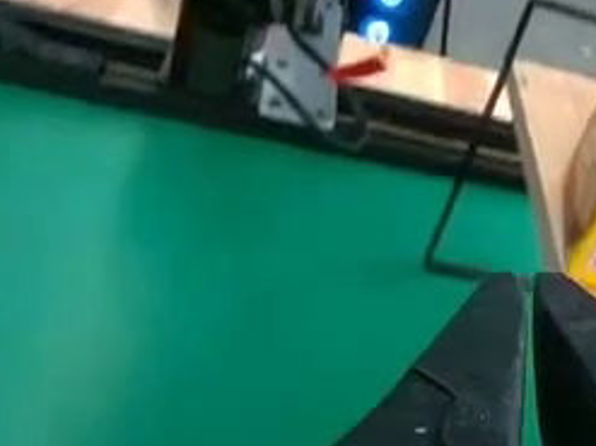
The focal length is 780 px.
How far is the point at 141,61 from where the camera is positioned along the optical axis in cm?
55.6

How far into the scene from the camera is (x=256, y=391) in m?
0.382

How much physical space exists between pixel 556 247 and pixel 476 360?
209mm

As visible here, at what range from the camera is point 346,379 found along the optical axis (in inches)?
15.58

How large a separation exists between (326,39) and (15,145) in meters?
0.245

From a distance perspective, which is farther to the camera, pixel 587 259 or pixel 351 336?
pixel 351 336

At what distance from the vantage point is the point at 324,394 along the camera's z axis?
388mm

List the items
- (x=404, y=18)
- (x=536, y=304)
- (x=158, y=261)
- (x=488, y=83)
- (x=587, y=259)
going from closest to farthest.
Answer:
(x=536, y=304)
(x=587, y=259)
(x=158, y=261)
(x=488, y=83)
(x=404, y=18)

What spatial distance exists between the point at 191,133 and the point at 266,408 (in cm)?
21.1

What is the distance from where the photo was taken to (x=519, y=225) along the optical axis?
517mm

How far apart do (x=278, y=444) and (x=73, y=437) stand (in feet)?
0.274

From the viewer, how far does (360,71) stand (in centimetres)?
62.5

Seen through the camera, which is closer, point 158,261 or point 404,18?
point 158,261

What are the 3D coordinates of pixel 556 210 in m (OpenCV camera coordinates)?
(0.098, -0.004, 0.287)

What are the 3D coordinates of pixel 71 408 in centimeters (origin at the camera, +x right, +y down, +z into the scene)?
(-9.1, 7.7, 36.1)

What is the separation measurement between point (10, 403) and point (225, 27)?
0.812 ft

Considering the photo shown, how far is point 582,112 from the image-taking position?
351 millimetres

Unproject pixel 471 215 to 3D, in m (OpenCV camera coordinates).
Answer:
(0.117, -0.005, 0.514)

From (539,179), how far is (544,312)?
0.746 ft

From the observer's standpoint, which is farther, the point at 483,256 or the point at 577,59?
the point at 577,59

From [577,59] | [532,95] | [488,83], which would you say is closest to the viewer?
[532,95]

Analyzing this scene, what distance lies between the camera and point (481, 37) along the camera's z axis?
2.754m

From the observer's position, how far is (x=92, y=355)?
1.259ft
